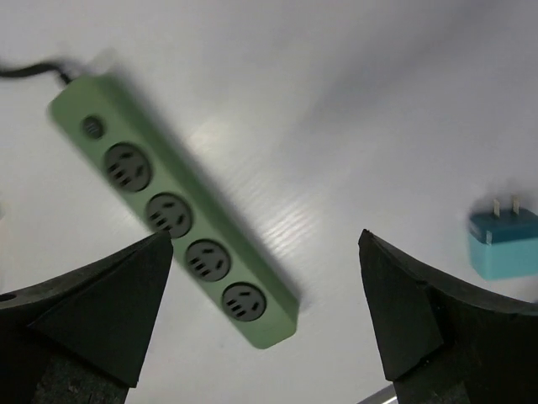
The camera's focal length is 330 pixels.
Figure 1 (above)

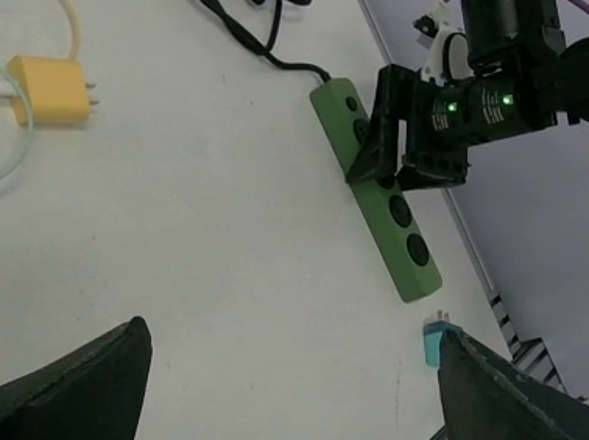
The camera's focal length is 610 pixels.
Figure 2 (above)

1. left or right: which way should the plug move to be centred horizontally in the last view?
right
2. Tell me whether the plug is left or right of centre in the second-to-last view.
right
